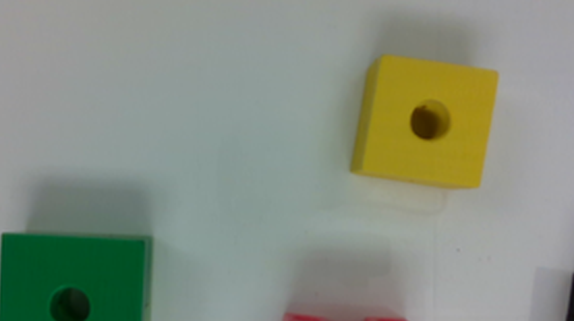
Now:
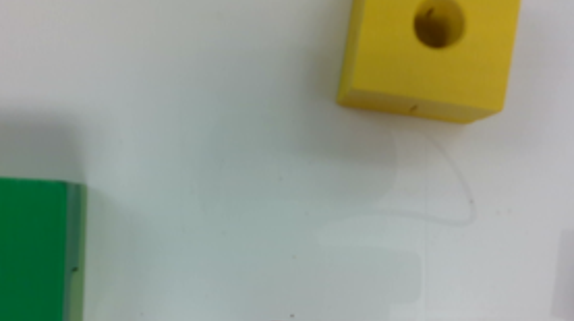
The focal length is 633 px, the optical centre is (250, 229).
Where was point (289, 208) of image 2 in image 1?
[312, 255]
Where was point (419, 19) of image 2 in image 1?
[416, 113]
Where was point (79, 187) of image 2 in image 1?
[150, 240]
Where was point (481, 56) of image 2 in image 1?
[463, 145]
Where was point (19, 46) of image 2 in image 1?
[101, 128]
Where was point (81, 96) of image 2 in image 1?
[150, 167]
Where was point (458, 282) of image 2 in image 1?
[446, 315]
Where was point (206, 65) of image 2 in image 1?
[247, 143]
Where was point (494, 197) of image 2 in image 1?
[475, 248]
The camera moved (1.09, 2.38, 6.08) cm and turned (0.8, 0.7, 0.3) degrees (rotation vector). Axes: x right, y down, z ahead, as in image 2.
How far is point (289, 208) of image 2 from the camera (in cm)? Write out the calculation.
Same point in image 1: (312, 255)
Lens distortion: small
Corrected for the turn = (312, 255) rotated by (-0.8, -0.7, -0.3) degrees = (304, 264)
Disparity in y = 264 - 208 = 56 px
Pixels from centre = 264 - 229 = 35 px
Depth = (focal length × move down - pixels from centre × move ahead) / disparity = (633 × 2.38 - 35 × 6.08) / 56 = (1506.54 - 212.8) / 56 = 1293.74 / 56 = 23.1 cm
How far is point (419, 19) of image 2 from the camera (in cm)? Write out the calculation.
Same point in image 1: (416, 113)
Lens distortion: small
Corrected for the turn = (416, 113) rotated by (-0.8, -0.7, -0.3) degrees = (407, 122)
Disparity in y = 122 - 19 = 103 px
Pixels from centre = 122 - 229 = -107 px
Depth = (focal length × move down - pixels from centre × move ahead) / disparity = (633 × 2.38 - (-107) × 6.08) / 103 = (1506.54 - (-650.56)) / 103 = 2157.1 / 103 = 20.9 cm
